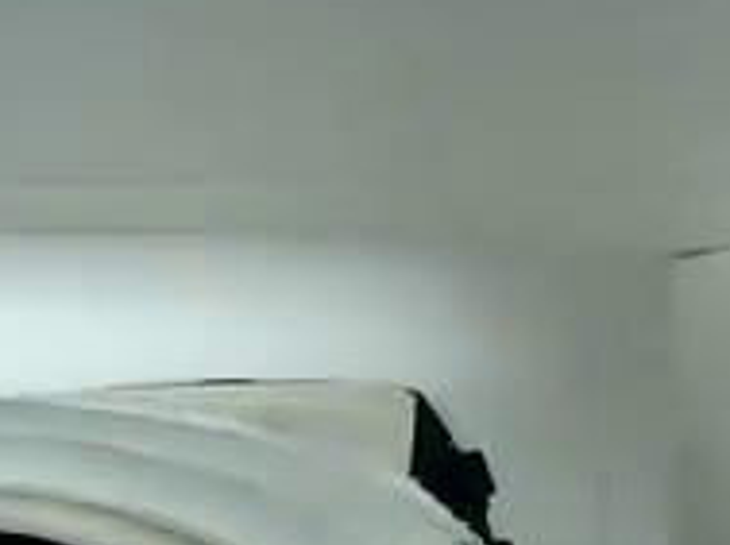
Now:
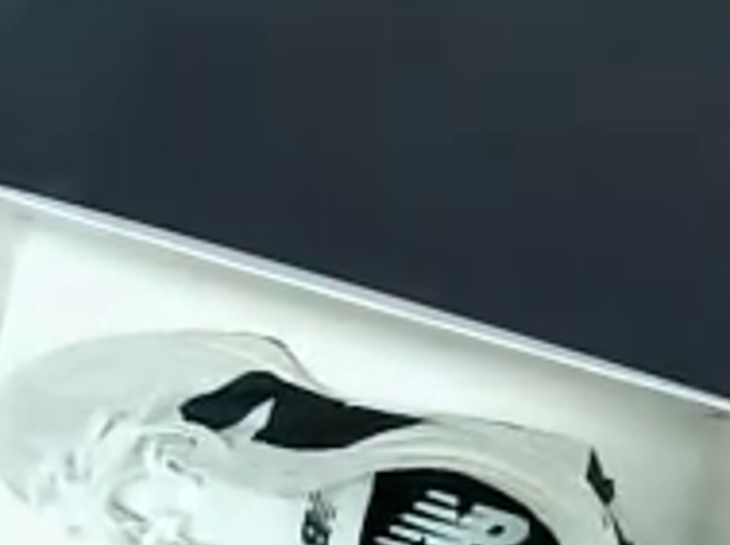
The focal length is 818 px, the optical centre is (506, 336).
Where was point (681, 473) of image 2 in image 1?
[630, 402]
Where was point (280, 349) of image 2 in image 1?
out of view
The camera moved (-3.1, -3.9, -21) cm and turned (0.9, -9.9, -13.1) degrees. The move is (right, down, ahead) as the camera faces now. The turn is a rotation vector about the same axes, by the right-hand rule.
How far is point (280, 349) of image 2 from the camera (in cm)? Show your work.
Same point in image 1: out of view, so can't triangulate
Estimated depth: about 37.4 cm
